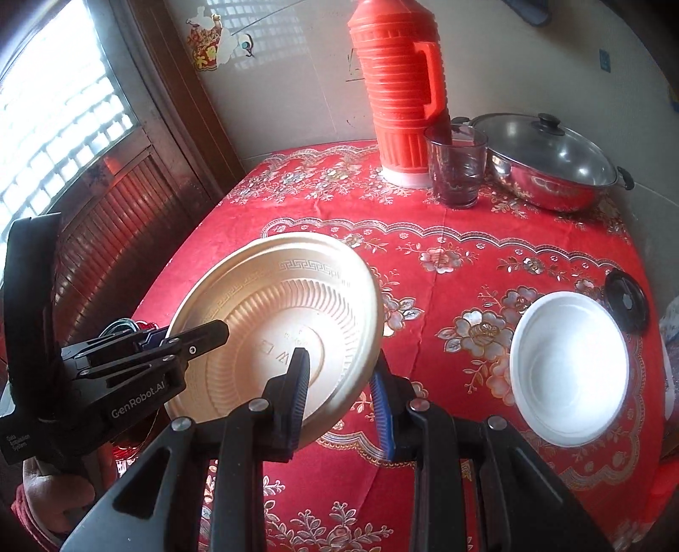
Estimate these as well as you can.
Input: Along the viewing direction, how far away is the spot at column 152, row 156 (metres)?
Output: Approximately 0.523 m
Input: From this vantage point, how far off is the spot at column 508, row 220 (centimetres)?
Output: Approximately 29.2 cm
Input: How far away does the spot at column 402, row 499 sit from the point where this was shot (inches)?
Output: Approximately 6.0 in
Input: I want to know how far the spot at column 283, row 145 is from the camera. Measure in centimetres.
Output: Approximately 65.2 cm
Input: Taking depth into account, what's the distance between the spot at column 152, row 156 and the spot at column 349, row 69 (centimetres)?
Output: Approximately 55.7 cm
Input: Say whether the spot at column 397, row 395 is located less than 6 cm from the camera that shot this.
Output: No
